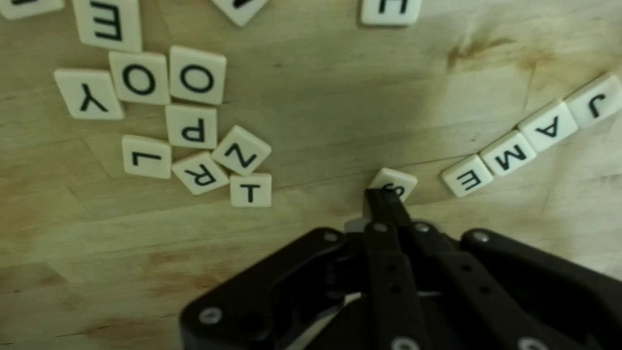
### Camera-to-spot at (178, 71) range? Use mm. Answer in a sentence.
That's 124 millimetres.

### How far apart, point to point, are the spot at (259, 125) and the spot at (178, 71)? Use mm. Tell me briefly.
Roughly 36 millimetres in a straight line.

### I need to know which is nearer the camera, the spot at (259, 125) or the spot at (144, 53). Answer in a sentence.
The spot at (144, 53) is closer.

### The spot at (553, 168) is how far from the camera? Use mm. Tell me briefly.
About 171 millimetres from the camera.

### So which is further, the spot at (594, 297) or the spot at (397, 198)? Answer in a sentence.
The spot at (397, 198) lies farther out.

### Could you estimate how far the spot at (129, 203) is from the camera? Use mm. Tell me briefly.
170 millimetres.

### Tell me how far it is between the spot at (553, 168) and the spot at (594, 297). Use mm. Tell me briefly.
About 96 millimetres.

